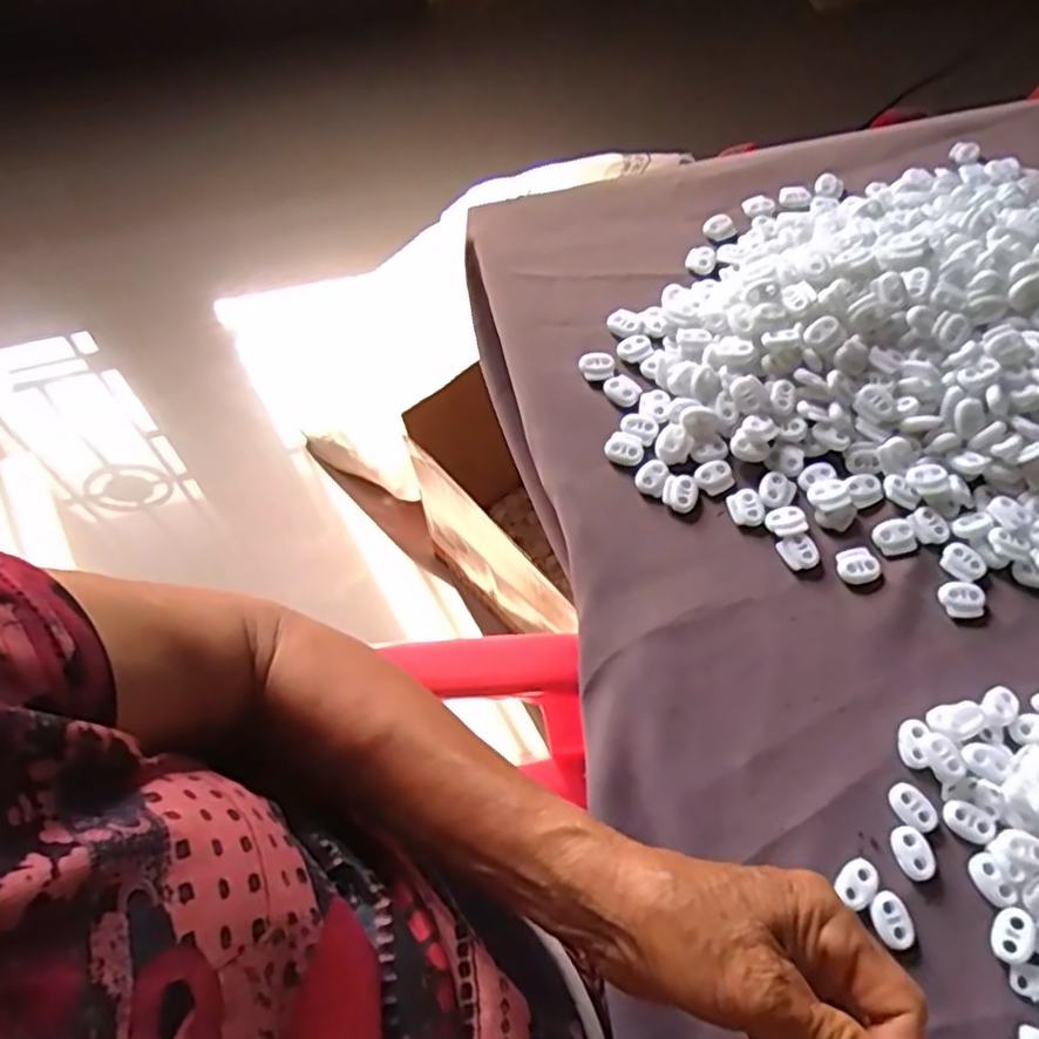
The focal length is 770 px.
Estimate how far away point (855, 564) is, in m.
0.409
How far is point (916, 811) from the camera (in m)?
0.352
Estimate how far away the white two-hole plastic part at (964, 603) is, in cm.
40.1
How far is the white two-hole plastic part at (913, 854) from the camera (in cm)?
34.6
